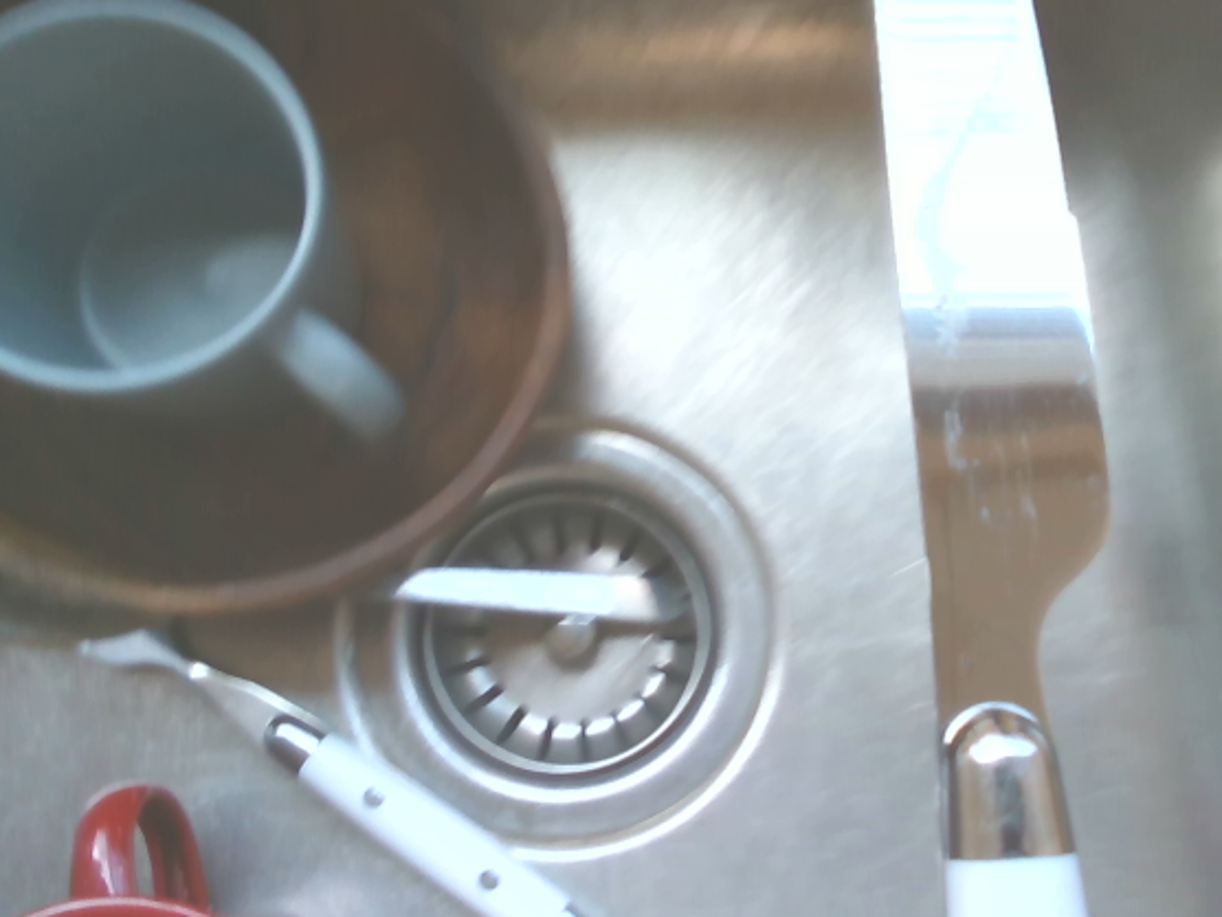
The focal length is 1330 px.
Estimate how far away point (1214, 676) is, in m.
0.353
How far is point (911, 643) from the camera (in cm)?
36.6
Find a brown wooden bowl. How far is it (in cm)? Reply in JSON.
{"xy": [124, 511], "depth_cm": 35.8}
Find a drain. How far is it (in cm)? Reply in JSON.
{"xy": [579, 693], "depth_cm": 36.8}
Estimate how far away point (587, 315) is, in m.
0.384
